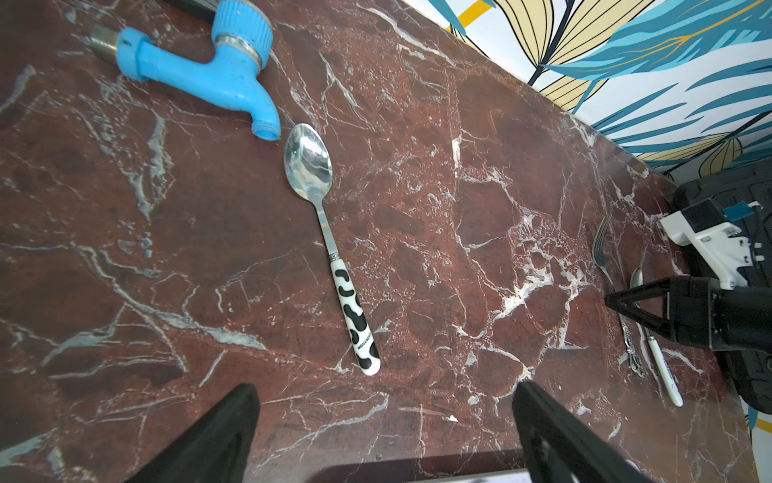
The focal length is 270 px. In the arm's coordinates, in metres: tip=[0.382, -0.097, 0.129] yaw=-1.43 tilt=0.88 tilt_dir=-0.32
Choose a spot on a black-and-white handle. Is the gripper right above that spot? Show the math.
Black-and-white handle: pixel (363, 343)
Where the gripper would land: (310, 362)
Error right in the picture ≈ 0.034 m
Error up in the picture ≈ 0.011 m
Picture right, in the arm's axes = (cos(yaw), sin(yaw)) = (cos(-1.43), sin(-1.43)) = (0.140, -0.990)
Picture up, in the arm's axes = (-sin(yaw), cos(yaw)) = (0.990, 0.140)
Move = error right · picture right + error up · picture up = 0.034 · (0.140, -0.990) + 0.011 · (0.990, 0.140) = (0.016, -0.032) m
Target = tip + move = (0.382, -0.097) + (0.016, -0.032) = (0.398, -0.129) m
Distance to move = √(0.016² + (-0.032)²) = 0.036 m
Lined up (within 0.02 m)? 0.036 ≥ 0.02, so no
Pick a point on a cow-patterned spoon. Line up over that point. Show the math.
Cow-patterned spoon: pixel (306, 156)
Where the gripper would land: (310, 362)
Error right in the picture ≈ -0.018 m
Error up in the picture ≈ 0.135 m
Picture right, in the arm's axes = (cos(yaw), sin(yaw)) = (cos(-1.43), sin(-1.43)) = (0.140, -0.990)
Picture up, in the arm's axes = (-sin(yaw), cos(yaw)) = (0.990, 0.140)
Move = error right · picture right + error up · picture up = -0.018 · (0.140, -0.990) + 0.135 · (0.990, 0.140) = (0.131, 0.037) m
Target = tip + move = (0.382, -0.097) + (0.131, 0.037) = (0.513, -0.060) m
Distance to move = √(0.131² + 0.037²) = 0.136 m
Already lined up (within 0.02 m)? 0.136 ≥ 0.02, so no
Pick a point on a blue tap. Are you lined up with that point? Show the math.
Blue tap: pixel (221, 81)
Where the gripper would land: (310, 362)
Error right in the picture ≈ -0.079 m
Error up in the picture ≈ 0.173 m
Picture right, in the arm's axes = (cos(yaw), sin(yaw)) = (cos(-1.43), sin(-1.43)) = (0.140, -0.990)
Picture up, in the arm's axes = (-sin(yaw), cos(yaw)) = (0.990, 0.140)
Move = error right · picture right + error up · picture up = -0.079 · (0.140, -0.990) + 0.173 · (0.990, 0.140) = (0.160, 0.102) m
Target = tip + move = (0.382, -0.097) + (0.160, 0.102) = (0.542, 0.005) m
Distance to move = √(0.160² + 0.102²) = 0.190 m
Lined up (within 0.02 m)? 0.190 ≥ 0.02, so no
